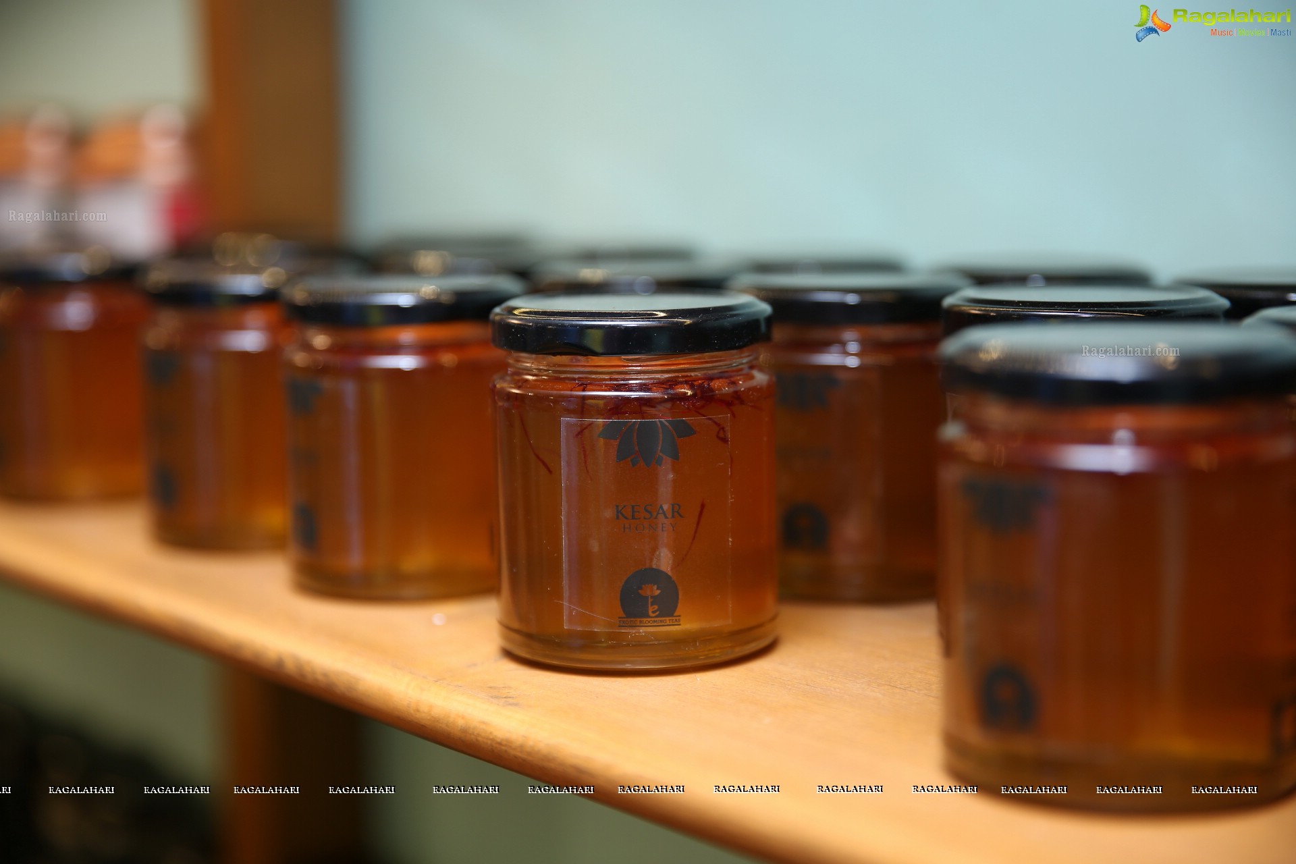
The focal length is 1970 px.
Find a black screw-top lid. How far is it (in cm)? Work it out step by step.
Position in the image: (632, 322)
Opposite edges: (491, 325), (769, 320)
Span in pixels = √((769 − 491)² + (325 − 320)²) = 278 px
Physical span ≈ 6.7 cm
Distance = focal length × physical span / span in pixels = 1970 × 6.7 / 278 = 47.5 cm
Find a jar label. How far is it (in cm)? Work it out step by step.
Position in the image: (647, 524)
Opposite edges: (644, 627), (647, 420)
Span in pixels = √((647 − 644)² + (627 − 420)²) = 207 px
Physical span ≈ 4.9 cm
Distance = focal length × physical span / span in pixels = 1970 × 4.9 / 207 = 46.6 cm
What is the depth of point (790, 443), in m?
0.524
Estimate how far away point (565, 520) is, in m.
0.474
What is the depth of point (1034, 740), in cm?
40.4
